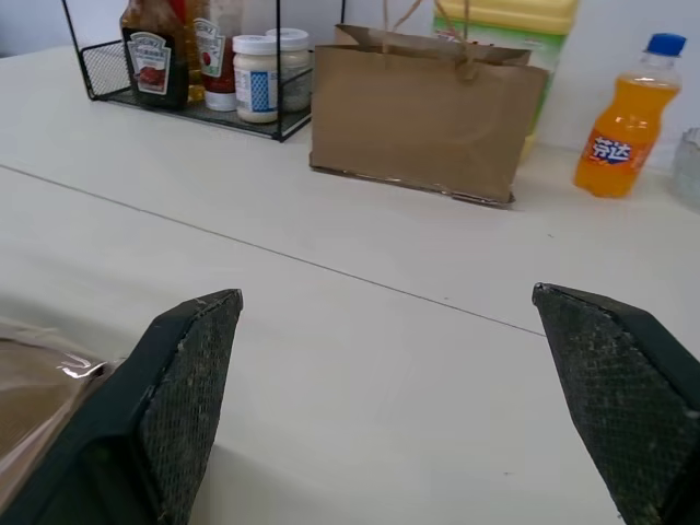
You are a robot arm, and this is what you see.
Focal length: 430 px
(1) How far is point (491, 334) from me, looking through this camera? Reply in plain English.
Solution: That's 28.6 cm.
(2) How far is point (208, 396) from me, looking through this camera? Reply in plain English.
Solution: That's 8.0 cm.
(3) How far is point (163, 97) from me, looking through this camera? Reply in plain English.
Solution: That's 54.9 cm.
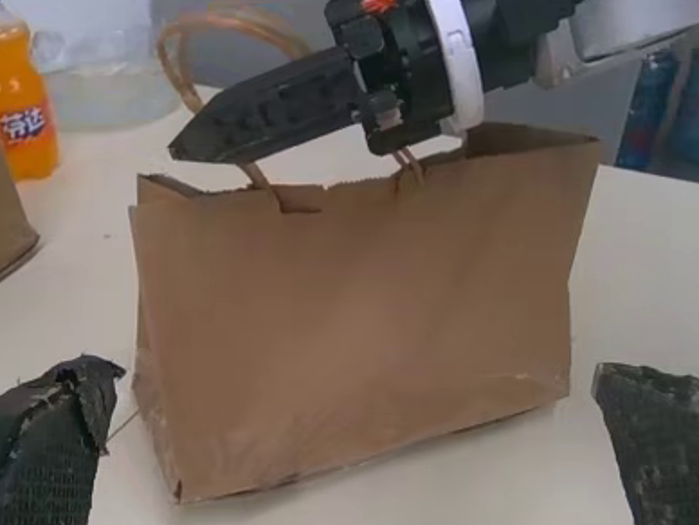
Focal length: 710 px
(4) How far is point (665, 33) from me, looking through this camera? Reply in plain English.
Solution: That's 25.4 cm.
(5) How far is point (40, 255) from me, looking through this camera? Reply in plain English.
Solution: That's 47.6 cm.
(6) How far is point (209, 307) from me, looking through this camera? Reply in plain English.
Solution: That's 27.5 cm.
